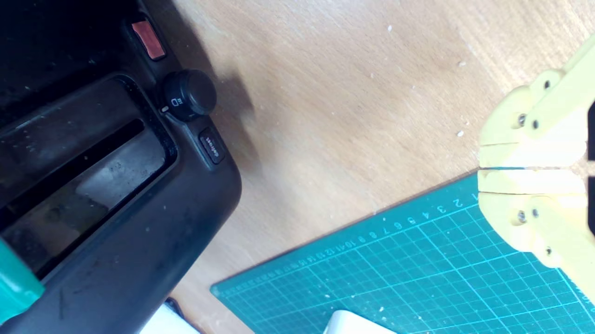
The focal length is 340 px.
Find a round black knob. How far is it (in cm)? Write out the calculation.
Position in the image: (188, 86)
Edges: (165, 101), (214, 88)
Size in pixels = √((214 - 165)² + (101 - 88)²) = 51 px
Actual size ≈ 4.0 cm
Depth = focal length × actual size / size in pixels = 340 × 4.0 / 51 = 26.7 cm
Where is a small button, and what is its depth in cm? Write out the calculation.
Position in the image: (209, 138)
Edges: (203, 130), (221, 160)
Size in pixels = √((221 - 203)² + (160 - 130)²) = 35 px
Actual size ≈ 3.1 cm
Depth = focal length × actual size / size in pixels = 340 × 3.1 / 35 = 30.1 cm
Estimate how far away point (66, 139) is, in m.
0.21
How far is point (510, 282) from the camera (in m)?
0.32
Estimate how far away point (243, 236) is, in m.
0.44
